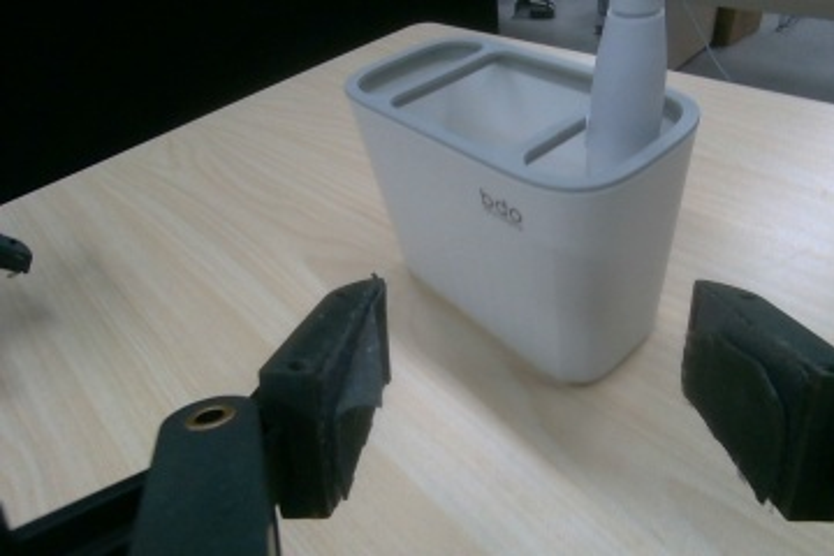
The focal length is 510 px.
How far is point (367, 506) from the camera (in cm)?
20.2
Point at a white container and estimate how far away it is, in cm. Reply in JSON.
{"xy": [536, 239], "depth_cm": 17.1}
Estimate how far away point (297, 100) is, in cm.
48.7
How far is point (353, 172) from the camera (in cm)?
38.2
